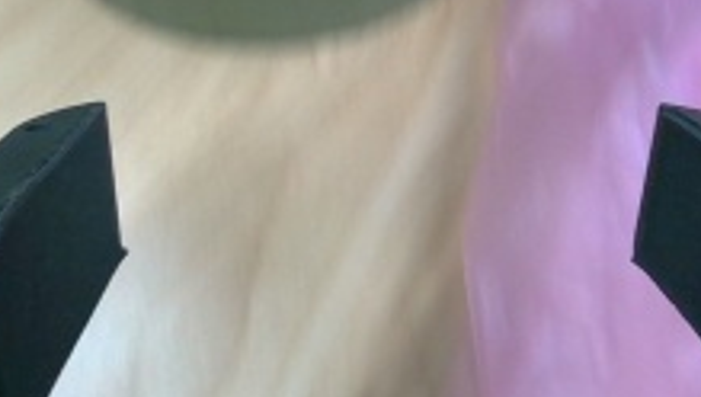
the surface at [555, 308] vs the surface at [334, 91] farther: The surface at [334, 91]
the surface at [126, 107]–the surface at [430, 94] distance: 8.8 cm
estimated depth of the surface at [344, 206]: 18.3 cm
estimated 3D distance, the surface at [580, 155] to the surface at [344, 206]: 6.6 cm
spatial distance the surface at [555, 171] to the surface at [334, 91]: 6.5 cm
